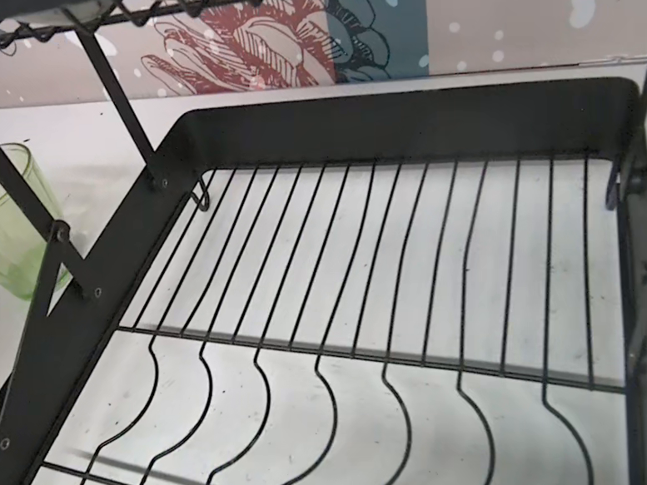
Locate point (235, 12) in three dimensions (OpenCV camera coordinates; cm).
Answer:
(-8.9, -20.6, 55.4)

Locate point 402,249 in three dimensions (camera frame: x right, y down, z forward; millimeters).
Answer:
(44, 6, 344)

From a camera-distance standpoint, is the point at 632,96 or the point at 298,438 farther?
the point at 632,96

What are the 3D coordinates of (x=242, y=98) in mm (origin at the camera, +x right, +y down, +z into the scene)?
(-82, -129, 550)

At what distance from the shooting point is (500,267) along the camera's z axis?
0.33 meters

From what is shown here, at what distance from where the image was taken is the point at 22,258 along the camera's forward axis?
1.244 ft

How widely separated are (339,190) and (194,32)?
287 millimetres

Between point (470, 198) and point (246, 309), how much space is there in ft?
0.50

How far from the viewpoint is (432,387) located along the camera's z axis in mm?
284

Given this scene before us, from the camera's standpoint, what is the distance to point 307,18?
0.54 metres

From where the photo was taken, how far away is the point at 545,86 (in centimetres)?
33.8

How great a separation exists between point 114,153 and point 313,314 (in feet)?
1.03

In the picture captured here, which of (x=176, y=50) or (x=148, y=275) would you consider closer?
(x=148, y=275)

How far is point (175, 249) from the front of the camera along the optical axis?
1.277 feet

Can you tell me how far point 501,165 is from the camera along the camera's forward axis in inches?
15.03

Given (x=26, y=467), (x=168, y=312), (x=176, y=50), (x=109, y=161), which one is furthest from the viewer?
(x=176, y=50)

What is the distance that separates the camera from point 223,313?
0.34 m

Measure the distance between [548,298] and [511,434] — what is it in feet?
0.24

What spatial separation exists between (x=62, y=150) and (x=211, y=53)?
182mm

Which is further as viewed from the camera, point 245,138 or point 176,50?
point 176,50

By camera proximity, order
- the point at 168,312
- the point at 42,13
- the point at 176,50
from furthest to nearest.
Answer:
the point at 176,50 → the point at 168,312 → the point at 42,13

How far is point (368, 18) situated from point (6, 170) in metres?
0.36

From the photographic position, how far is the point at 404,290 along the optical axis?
32.7 centimetres
